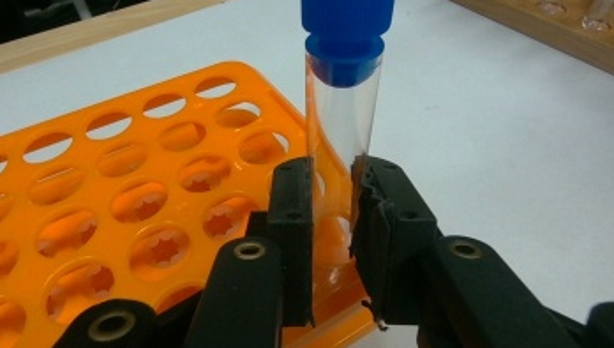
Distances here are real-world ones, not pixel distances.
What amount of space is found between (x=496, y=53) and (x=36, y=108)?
0.987ft

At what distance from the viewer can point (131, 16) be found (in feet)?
1.179

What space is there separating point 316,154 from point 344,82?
17 mm

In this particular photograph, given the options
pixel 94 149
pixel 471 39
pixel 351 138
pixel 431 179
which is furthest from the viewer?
pixel 471 39

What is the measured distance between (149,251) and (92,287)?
17 mm

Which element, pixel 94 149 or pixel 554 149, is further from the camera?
pixel 554 149

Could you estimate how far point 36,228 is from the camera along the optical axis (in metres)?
0.115

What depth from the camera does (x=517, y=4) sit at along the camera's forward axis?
277 mm

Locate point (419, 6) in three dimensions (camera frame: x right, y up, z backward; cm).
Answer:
(9.0, 13.5, -31.2)

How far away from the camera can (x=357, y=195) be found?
3.17 inches

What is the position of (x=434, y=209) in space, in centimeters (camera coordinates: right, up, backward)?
(5.8, -1.6, -17.6)

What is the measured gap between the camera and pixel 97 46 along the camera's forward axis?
11.15 inches

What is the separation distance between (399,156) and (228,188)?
10.5 cm

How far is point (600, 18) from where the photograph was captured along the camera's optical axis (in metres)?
0.259

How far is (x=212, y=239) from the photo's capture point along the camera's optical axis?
112 millimetres

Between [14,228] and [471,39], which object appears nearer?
[14,228]

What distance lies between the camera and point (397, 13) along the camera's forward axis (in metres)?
0.304

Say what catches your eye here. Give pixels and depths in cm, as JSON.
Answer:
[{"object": "blue cap", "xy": [346, 59], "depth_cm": 5.8}, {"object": "orange rack", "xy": [101, 232], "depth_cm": 11.4}]
